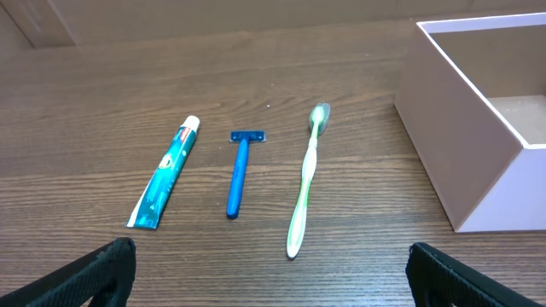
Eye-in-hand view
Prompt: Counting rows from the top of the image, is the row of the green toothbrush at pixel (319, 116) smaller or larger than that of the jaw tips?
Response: Smaller.

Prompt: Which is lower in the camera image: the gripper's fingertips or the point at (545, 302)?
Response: The point at (545, 302).

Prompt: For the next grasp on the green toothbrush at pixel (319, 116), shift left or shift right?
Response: Right.

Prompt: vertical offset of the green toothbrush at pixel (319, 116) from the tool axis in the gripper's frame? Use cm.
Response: Down by 3.0 cm.

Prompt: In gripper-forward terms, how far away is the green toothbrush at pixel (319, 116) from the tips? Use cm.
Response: Approx. 24.0 cm.

